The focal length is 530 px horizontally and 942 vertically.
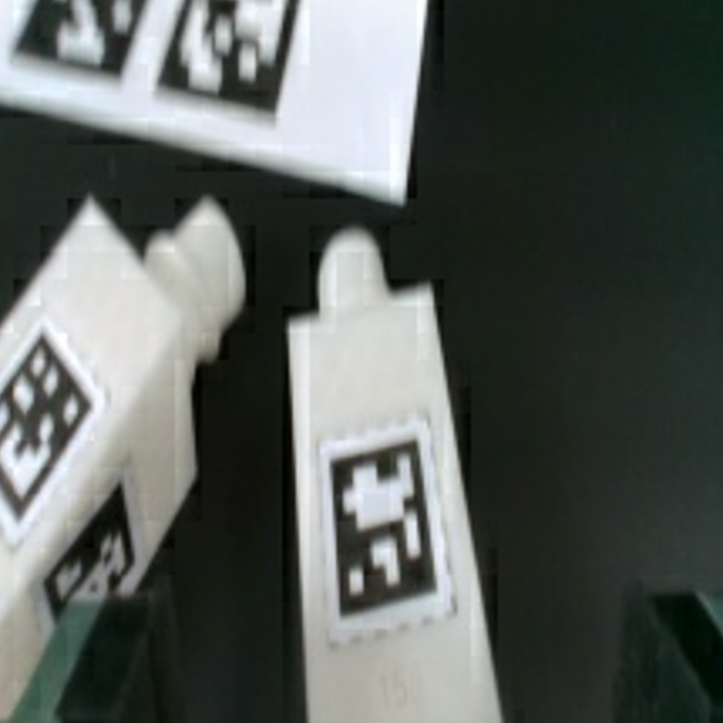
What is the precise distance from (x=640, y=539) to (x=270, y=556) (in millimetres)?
99

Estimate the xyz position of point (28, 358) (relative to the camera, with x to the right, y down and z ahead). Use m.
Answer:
(-0.077, 0.000, 0.124)

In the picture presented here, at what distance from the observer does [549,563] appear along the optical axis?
0.463 ft

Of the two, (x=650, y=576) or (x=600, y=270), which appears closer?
(x=650, y=576)

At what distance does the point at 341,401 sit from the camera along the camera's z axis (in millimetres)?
119

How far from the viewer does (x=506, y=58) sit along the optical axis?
0.649 feet

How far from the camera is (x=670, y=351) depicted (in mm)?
159

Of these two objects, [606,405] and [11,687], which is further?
[606,405]

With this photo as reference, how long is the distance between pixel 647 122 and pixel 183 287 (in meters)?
0.159

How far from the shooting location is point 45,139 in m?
0.193

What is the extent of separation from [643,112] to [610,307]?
0.172 feet

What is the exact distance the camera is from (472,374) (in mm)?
158

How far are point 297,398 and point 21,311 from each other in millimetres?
68

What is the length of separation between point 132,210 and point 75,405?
7.1 cm

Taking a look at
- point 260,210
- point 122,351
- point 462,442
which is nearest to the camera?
point 122,351

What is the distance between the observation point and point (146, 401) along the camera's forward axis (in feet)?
0.414

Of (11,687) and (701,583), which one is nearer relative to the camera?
(11,687)

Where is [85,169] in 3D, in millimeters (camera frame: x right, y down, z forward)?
(-96, -38, 188)

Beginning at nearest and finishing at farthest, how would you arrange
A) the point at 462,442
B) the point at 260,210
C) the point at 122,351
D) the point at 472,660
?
the point at 472,660, the point at 122,351, the point at 462,442, the point at 260,210

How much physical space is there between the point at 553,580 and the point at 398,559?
0.179 feet

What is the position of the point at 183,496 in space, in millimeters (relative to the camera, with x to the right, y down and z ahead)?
(-50, 21, 149)

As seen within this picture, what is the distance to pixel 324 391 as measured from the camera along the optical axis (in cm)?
12.0

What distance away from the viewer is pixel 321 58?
0.660ft
